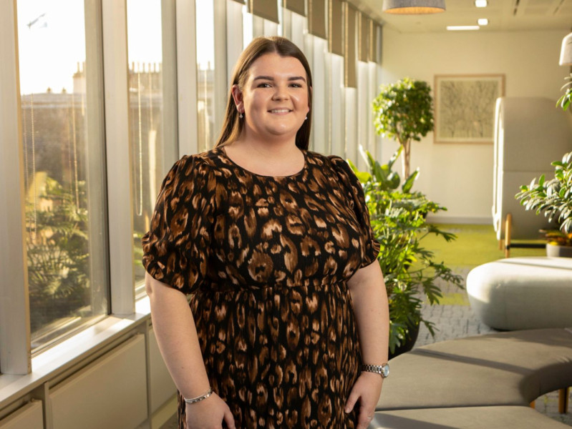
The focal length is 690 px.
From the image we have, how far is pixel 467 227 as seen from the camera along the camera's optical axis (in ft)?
35.4

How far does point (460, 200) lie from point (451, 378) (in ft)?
29.2

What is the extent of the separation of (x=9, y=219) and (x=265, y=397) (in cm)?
118

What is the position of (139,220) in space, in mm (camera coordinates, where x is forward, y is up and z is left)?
(3592, -31, 755)

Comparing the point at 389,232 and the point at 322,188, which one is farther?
the point at 389,232

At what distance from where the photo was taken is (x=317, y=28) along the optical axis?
6938 millimetres

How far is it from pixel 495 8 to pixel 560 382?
22.3 ft

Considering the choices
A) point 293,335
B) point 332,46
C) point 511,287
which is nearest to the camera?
point 293,335

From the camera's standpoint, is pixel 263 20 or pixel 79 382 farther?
pixel 263 20

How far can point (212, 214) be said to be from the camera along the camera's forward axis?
1.48m

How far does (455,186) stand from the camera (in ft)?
37.1

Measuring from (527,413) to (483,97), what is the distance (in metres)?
9.33

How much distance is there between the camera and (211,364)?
1.52m

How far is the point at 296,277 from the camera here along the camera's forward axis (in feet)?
4.88

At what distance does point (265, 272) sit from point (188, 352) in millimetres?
230

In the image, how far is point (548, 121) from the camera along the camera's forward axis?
772 cm

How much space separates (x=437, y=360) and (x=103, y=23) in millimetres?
2068

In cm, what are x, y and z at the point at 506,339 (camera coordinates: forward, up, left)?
(331, -59, -105)

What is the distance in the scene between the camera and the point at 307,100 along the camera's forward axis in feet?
5.27

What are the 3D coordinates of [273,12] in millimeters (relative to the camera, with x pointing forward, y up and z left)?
(5324, 1550, 93)

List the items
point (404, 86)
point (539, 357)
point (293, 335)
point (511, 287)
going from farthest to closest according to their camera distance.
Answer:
point (404, 86) → point (511, 287) → point (539, 357) → point (293, 335)

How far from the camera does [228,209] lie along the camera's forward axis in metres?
1.48

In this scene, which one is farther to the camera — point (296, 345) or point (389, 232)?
point (389, 232)
